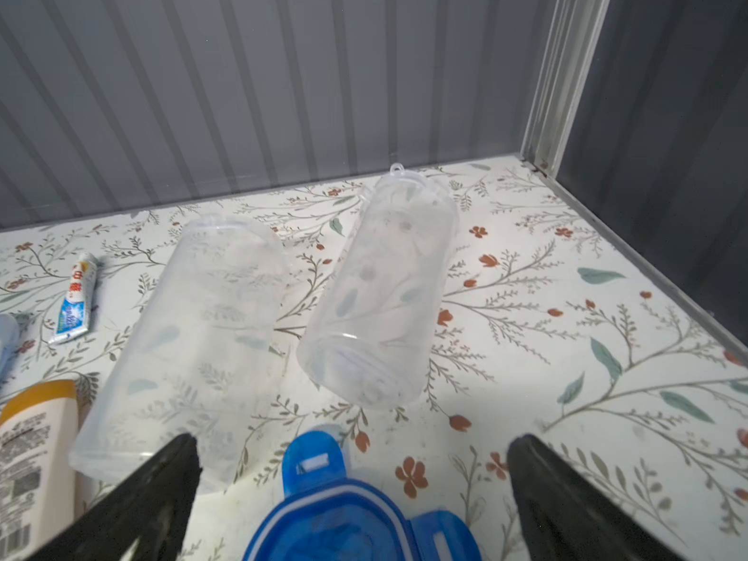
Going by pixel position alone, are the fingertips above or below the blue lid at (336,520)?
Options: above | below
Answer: above
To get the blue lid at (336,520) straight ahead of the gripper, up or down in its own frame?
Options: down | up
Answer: down
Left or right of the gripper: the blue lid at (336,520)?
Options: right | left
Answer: left
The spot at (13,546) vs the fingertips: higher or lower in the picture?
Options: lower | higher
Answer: lower
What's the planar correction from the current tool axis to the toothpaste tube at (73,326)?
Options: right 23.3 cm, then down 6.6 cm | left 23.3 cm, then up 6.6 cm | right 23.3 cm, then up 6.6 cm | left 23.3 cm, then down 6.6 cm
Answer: left 23.3 cm, then down 6.6 cm
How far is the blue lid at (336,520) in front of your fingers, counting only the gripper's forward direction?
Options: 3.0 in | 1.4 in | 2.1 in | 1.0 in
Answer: 1.0 in
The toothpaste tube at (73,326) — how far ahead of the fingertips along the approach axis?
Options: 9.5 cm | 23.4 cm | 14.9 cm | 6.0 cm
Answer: 14.9 cm
